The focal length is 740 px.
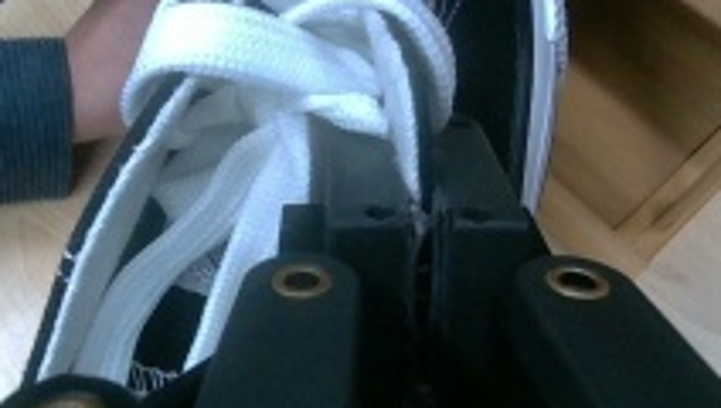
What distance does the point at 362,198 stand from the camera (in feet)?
0.285

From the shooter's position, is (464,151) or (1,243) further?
(1,243)

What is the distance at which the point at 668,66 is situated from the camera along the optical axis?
1.298 ft

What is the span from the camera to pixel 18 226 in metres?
0.369

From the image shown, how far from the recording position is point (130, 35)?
0.328m

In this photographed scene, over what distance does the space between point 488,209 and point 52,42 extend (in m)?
0.303

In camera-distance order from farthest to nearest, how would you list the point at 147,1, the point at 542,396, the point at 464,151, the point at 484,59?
1. the point at 147,1
2. the point at 484,59
3. the point at 464,151
4. the point at 542,396

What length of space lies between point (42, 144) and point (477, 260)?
0.291 metres

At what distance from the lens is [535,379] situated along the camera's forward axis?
71 mm

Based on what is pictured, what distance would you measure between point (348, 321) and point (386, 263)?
0.049 feet

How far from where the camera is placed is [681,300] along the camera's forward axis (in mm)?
355

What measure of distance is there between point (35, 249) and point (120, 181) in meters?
0.281

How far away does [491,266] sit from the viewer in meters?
0.082

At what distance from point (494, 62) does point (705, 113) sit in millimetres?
296

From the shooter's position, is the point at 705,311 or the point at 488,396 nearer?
the point at 488,396

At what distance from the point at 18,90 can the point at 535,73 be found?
0.855 ft

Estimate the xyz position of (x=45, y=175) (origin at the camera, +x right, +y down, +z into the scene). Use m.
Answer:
(-0.148, -0.014, 0.340)

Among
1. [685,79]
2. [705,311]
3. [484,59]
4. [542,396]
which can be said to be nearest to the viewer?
[542,396]

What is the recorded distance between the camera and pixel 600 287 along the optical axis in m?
0.075

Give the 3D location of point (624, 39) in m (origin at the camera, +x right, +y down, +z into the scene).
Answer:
(0.143, -0.090, 0.402)

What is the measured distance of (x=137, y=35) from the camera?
328mm

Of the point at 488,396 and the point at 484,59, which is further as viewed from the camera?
the point at 484,59

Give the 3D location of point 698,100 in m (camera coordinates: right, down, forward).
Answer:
(0.175, -0.054, 0.388)
